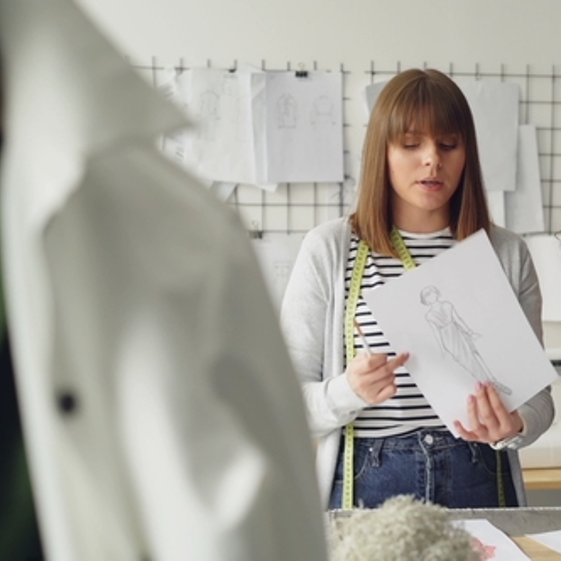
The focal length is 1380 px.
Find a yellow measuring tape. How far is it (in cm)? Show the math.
Position in the image: (354, 354)
Edge pixels: (350, 509), (364, 242)
Span in the image = sqrt((364 - 350)^2 + (509 - 242)^2) = 267 px
Physical span: about 52.9 cm
Depth = focal length * physical span / span in the image = 1380 * 52.9 / 267 = 273.4 cm
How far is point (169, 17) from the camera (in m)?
3.93
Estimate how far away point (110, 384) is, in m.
1.44
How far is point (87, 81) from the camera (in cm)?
142.6
